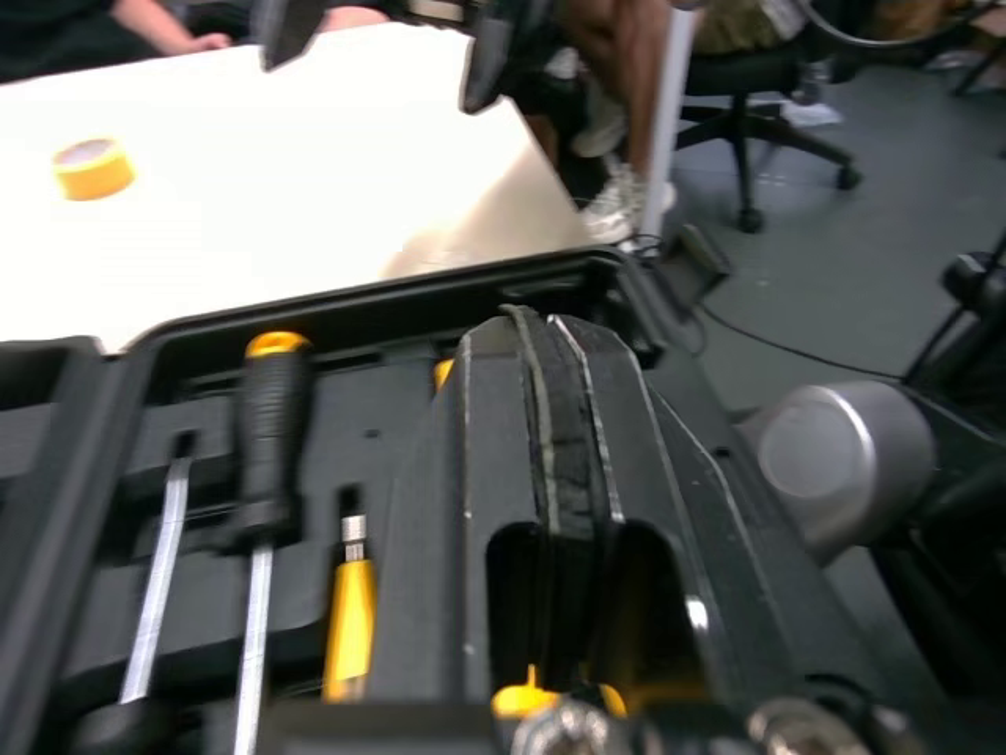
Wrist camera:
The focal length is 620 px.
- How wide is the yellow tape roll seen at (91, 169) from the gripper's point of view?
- A grasp on the yellow tape roll seen at (91, 169) requires a jaw opening of about 0.042m.
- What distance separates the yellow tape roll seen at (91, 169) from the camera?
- The depth of the yellow tape roll seen at (91, 169) is 0.402m.
